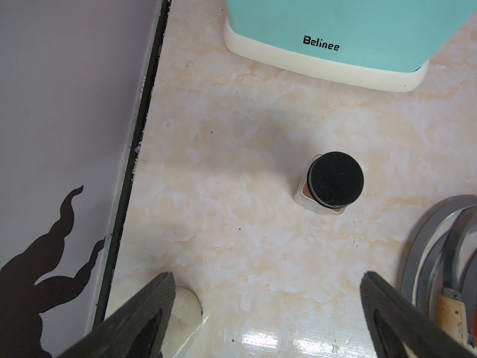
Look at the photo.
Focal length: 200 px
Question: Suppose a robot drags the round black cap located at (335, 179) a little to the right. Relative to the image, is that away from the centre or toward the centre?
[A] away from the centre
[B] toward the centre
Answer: A

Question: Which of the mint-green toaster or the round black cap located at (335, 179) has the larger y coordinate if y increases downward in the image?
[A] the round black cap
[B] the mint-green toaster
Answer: A

